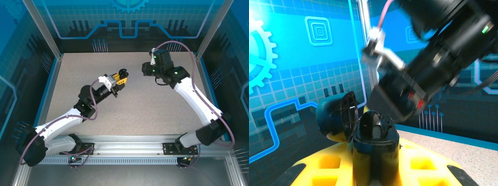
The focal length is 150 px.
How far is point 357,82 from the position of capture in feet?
2.663

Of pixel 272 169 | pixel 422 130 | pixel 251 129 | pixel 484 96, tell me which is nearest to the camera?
pixel 251 129

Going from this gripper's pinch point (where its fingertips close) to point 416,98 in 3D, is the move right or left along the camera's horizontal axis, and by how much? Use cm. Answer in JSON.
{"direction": "right", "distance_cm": 4.7}

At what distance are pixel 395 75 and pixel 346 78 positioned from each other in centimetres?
59.3

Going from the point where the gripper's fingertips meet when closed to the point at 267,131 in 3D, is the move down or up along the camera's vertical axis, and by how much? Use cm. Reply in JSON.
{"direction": "down", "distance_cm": 9.7}

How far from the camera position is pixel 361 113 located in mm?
847

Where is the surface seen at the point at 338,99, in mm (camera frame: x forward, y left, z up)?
(77, 18, -4)

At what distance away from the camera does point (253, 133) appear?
470 mm

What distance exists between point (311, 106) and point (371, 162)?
612 mm

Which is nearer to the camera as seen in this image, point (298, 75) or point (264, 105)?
point (264, 105)

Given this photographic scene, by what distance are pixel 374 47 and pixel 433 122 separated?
64.2 centimetres

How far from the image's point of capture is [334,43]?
0.690m

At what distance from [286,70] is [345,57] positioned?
0.286m

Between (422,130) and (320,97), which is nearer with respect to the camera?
(320,97)

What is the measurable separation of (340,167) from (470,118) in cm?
72.0

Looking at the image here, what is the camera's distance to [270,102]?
0.505 metres

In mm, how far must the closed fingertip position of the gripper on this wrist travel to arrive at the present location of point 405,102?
96

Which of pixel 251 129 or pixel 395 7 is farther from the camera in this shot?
pixel 395 7

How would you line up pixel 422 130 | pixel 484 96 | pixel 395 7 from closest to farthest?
pixel 484 96 < pixel 395 7 < pixel 422 130

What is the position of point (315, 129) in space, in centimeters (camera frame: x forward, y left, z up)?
(63.1, 24.5, -15.3)

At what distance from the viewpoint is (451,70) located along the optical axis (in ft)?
0.582

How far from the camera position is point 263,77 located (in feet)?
1.600

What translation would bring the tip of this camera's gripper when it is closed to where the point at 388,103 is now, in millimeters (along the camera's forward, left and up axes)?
(101, -18, 21)

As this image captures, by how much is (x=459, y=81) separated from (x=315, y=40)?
24.42 inches

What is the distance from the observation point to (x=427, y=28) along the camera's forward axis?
0.179m

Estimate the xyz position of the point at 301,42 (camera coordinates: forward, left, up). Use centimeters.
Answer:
(57.8, 27.7, 19.4)

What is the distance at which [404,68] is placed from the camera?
7.97 inches
